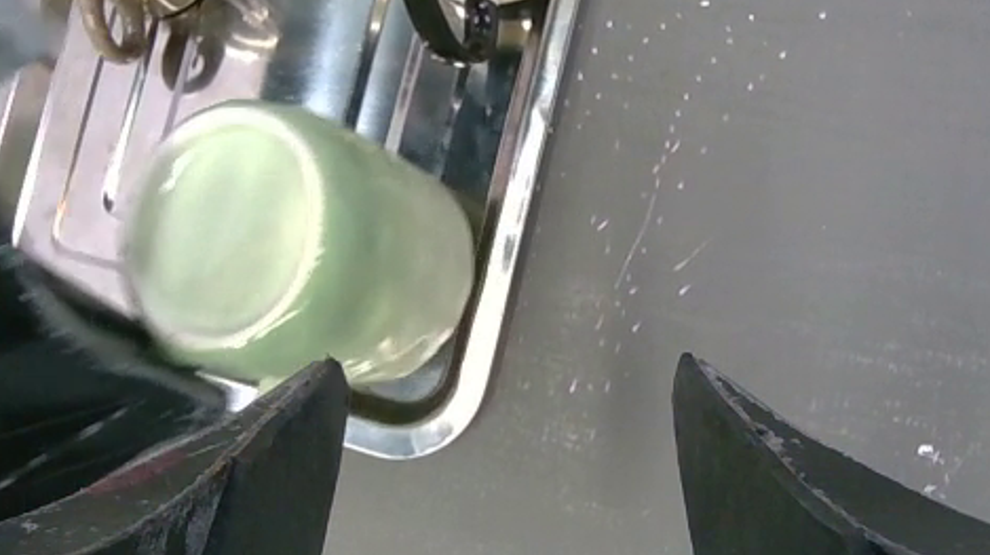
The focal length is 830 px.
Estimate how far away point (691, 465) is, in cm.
13.4
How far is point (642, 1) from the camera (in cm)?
32.6
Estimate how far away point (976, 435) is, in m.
0.285
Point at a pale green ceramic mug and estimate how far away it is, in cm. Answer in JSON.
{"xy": [288, 247], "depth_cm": 23.2}
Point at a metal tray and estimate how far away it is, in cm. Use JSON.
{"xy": [77, 123], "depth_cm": 37.7}
